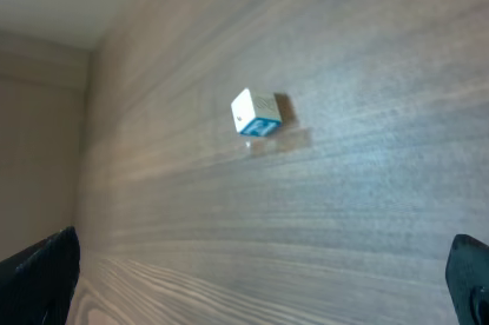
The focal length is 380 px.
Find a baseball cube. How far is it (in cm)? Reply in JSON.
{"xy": [256, 112], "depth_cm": 32.0}
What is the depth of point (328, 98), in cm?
29.5
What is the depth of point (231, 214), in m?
0.377
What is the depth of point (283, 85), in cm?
34.2
